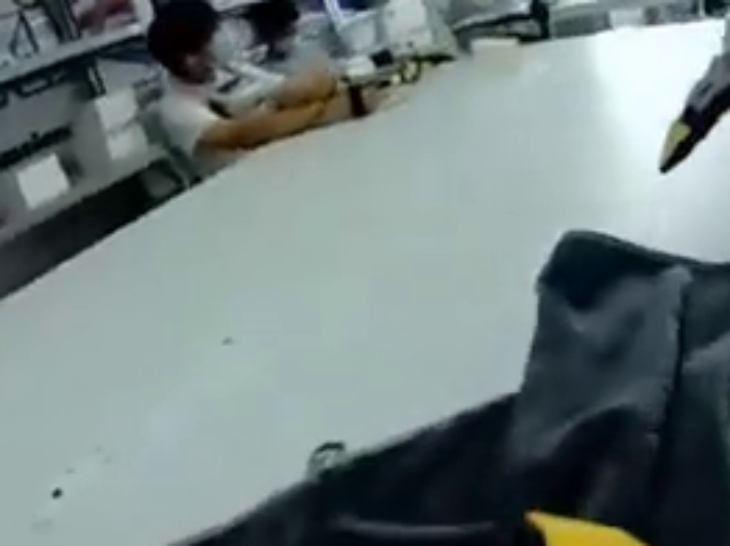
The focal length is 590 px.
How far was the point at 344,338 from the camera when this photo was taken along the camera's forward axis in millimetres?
528

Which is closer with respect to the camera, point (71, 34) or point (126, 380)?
point (126, 380)

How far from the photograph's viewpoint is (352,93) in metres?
1.446

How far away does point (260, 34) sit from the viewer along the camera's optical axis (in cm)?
289.4

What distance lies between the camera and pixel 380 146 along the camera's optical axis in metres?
1.123

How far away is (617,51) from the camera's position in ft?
4.655

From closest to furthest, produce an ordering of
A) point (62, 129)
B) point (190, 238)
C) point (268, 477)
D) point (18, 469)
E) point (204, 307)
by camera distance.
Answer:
point (268, 477) → point (18, 469) → point (204, 307) → point (190, 238) → point (62, 129)

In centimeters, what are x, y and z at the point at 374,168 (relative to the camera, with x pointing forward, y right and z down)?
(100.1, 1.9, -17.8)

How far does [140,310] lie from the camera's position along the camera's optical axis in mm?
704

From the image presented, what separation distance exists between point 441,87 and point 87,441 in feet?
4.375

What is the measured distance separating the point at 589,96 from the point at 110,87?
2488 millimetres

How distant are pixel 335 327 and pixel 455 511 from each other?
27.5 cm

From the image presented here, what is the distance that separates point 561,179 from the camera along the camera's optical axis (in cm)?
73.4

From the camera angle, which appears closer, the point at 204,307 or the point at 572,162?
the point at 204,307

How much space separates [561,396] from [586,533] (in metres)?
0.247

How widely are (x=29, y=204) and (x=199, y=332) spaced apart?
1.846 meters

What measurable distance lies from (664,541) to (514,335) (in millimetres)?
241

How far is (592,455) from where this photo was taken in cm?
28.4

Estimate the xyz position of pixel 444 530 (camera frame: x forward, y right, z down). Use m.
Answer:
(0.275, 0.045, 0.128)

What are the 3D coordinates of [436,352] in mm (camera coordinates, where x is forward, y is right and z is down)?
(473, 59, 64)

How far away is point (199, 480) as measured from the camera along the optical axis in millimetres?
389

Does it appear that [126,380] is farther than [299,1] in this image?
No

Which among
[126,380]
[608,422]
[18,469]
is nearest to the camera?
[608,422]
